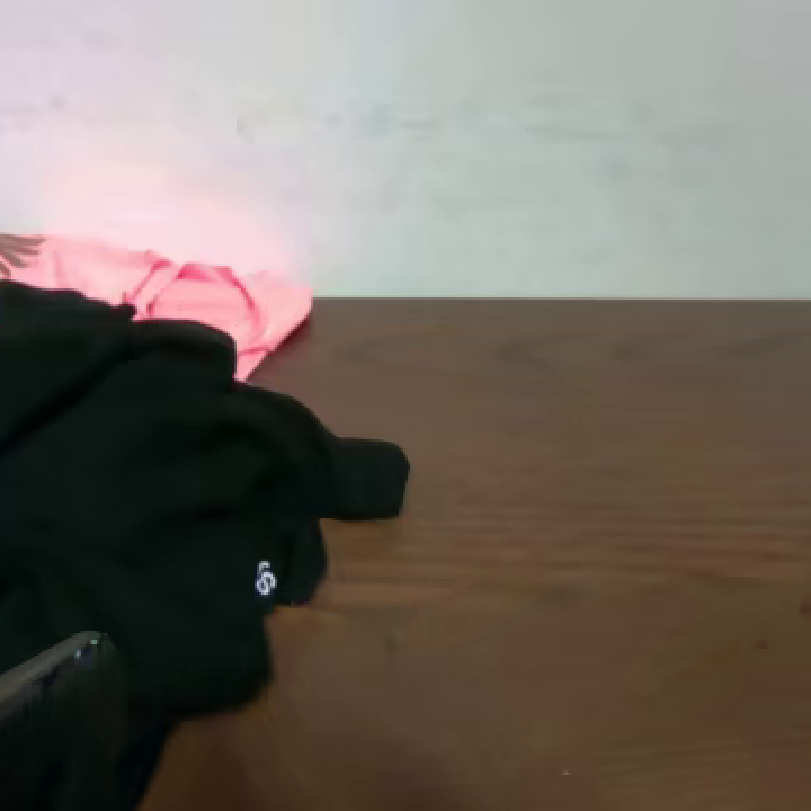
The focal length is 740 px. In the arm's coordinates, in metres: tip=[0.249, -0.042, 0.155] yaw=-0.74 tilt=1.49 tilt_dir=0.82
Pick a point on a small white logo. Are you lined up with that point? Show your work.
Small white logo: pixel (266, 580)
Spot straight below the gripper: below the picture
Gap right in the picture ≈ -0.065 m
Gap up in the picture ≈ 0.159 m
Picture right, in the arm's axes = (cos(yaw), sin(yaw)) = (cos(-0.74), sin(-0.74)) = (0.738, -0.674)
Picture up, in the arm's axes = (-sin(yaw), cos(yaw)) = (0.674, 0.738)
Move = gap right · picture right + gap up · picture up = -0.065 · (0.738, -0.674) + 0.159 · (0.674, 0.738) = (0.059, 0.161) m
Target = tip + move = (0.249, -0.042) + (0.059, 0.161) = (0.308, 0.119) m
Length of the move = √(0.059² + 0.161²) = 0.171 m
Lined up (within 0.02 m)? 0.171 ≥ 0.02, so no
